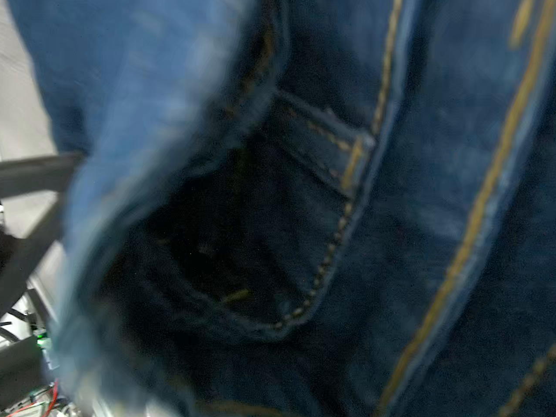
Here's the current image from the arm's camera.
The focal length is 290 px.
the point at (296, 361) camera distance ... 9.4 centimetres
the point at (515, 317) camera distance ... 6.1 centimetres
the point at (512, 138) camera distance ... 5.0 centimetres
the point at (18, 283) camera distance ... 12.6 centimetres
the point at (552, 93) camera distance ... 4.8 centimetres
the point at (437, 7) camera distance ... 5.0 centimetres
